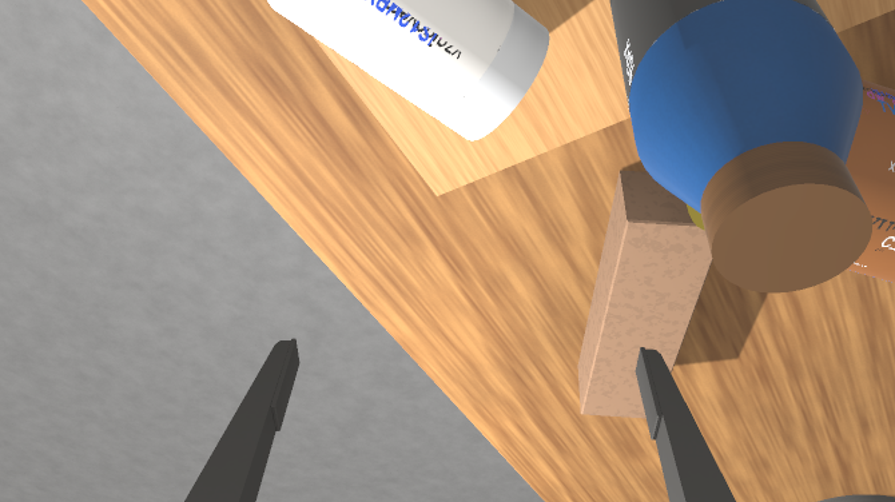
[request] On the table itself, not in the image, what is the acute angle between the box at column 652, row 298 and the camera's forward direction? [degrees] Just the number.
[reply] 4
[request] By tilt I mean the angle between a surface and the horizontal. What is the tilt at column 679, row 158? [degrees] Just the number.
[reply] 64
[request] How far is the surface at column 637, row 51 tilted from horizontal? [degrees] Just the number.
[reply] 90
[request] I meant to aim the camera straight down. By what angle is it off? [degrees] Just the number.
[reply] 45
